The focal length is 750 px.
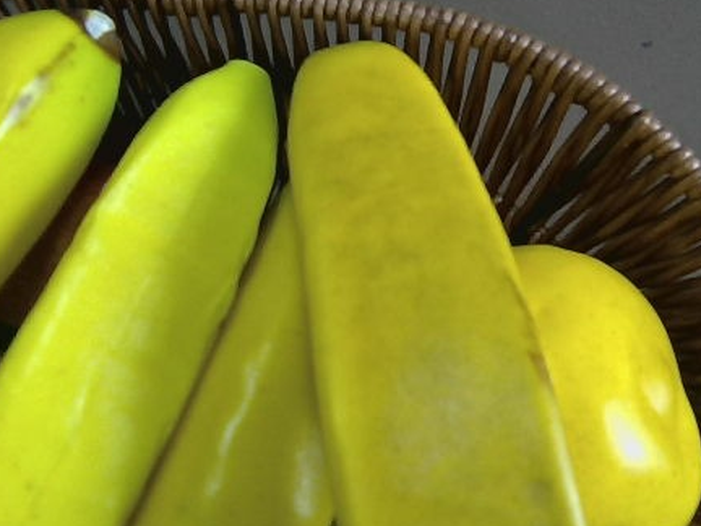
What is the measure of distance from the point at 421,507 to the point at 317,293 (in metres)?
0.040

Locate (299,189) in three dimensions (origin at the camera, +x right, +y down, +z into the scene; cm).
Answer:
(-1.0, -1.4, 14.2)

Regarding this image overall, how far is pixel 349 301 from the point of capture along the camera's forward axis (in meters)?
0.124

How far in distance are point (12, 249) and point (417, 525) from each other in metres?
0.102

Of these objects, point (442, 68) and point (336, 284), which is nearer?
point (336, 284)

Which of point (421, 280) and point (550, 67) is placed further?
point (550, 67)

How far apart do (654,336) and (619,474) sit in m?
0.033

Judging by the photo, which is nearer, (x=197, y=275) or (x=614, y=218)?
(x=197, y=275)

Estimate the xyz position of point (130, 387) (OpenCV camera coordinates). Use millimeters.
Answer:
(-40, 23, 142)

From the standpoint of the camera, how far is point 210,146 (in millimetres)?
156

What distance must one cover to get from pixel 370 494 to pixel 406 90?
7.7 centimetres

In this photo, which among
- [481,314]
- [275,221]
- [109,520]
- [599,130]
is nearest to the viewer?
[481,314]

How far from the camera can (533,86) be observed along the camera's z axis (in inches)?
7.13

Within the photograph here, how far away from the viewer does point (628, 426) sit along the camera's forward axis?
14.3 cm

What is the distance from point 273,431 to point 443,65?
0.103m

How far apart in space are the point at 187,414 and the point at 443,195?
65 mm

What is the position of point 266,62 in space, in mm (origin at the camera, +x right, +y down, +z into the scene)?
(-23, -54, 202)

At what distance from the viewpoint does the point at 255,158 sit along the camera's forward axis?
0.162 meters

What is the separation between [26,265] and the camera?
0.175 meters

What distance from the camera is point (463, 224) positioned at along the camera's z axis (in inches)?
4.96

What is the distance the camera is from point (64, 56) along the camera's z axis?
0.164m

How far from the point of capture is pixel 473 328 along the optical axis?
0.116 metres

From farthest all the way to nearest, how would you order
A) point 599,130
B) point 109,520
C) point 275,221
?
point 599,130 → point 275,221 → point 109,520
